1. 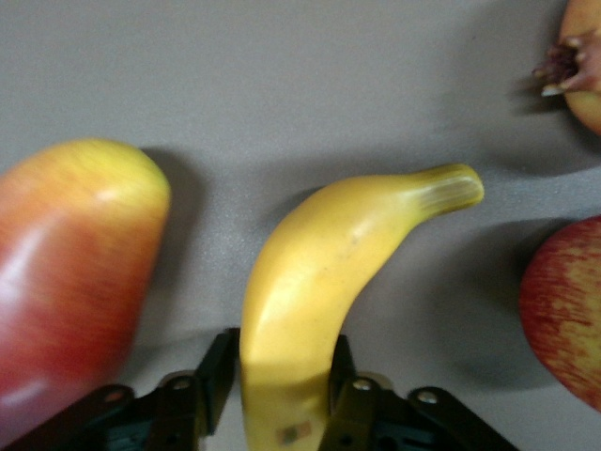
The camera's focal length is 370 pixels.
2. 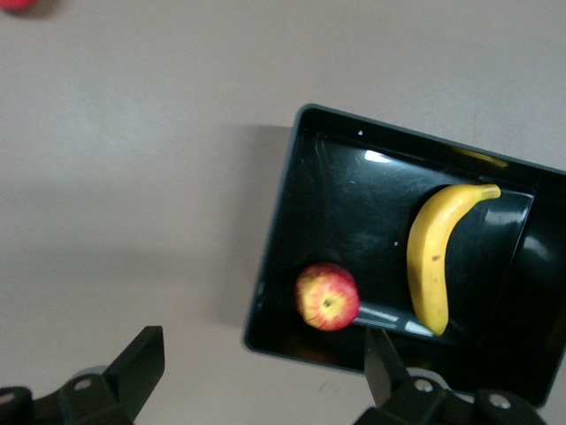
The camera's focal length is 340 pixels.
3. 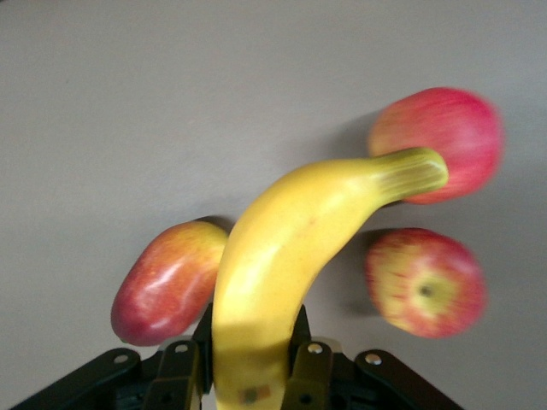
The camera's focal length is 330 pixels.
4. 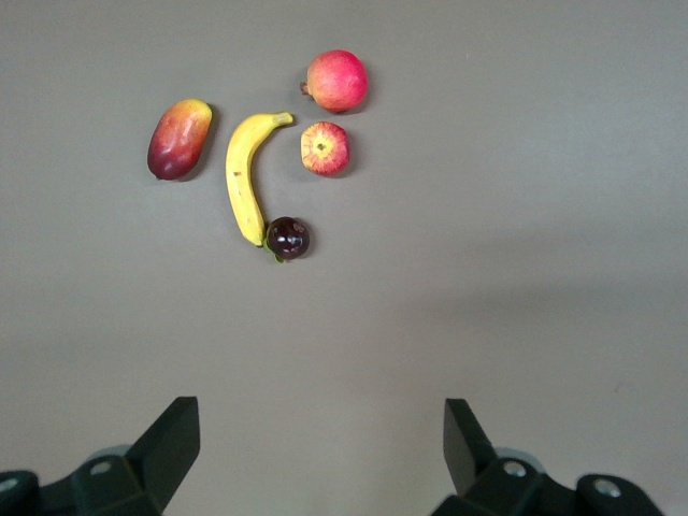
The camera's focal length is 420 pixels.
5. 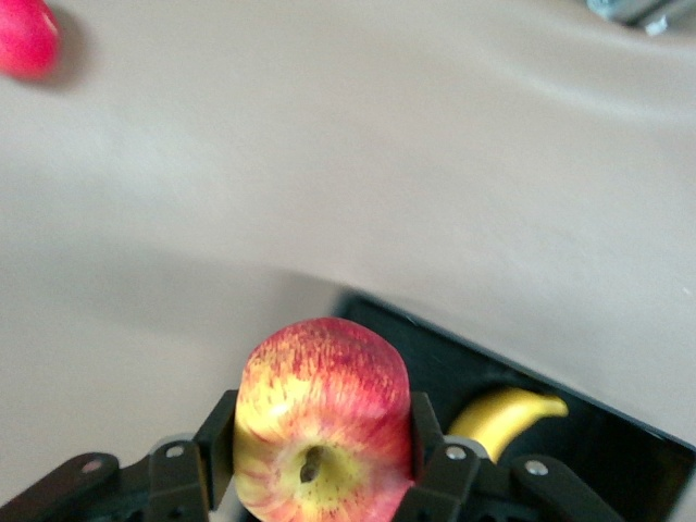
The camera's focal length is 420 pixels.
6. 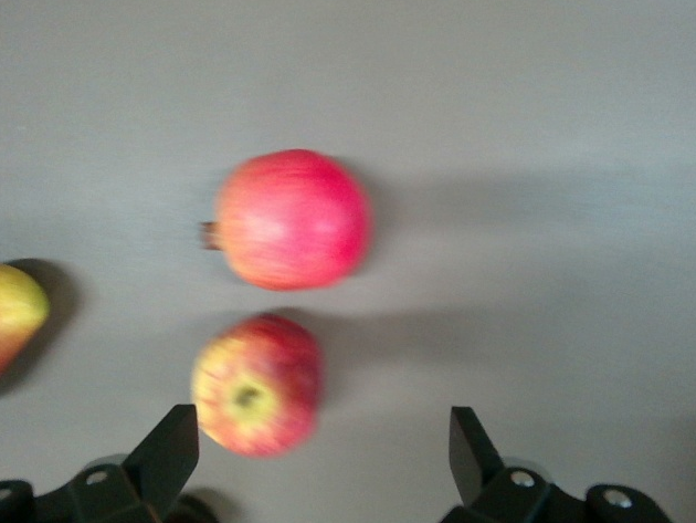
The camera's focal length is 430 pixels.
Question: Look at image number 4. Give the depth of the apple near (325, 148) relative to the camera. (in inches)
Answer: Looks like 21.0 inches.

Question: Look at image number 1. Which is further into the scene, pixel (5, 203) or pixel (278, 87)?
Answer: Pixel (278, 87), it's more distant.

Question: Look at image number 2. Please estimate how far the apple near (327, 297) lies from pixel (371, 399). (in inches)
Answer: approx 7.8 inches

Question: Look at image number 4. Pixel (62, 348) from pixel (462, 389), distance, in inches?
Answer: About 25.0 inches, straight-line.

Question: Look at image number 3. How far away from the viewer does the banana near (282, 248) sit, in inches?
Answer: 4.7 inches, roughly.

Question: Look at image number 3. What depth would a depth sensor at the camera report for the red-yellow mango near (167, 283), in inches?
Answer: Close to 9.5 inches.

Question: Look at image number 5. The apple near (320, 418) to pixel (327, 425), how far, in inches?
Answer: It's about 0.1 inches.

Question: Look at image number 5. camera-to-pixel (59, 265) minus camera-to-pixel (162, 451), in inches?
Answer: It's 10.4 inches deeper.

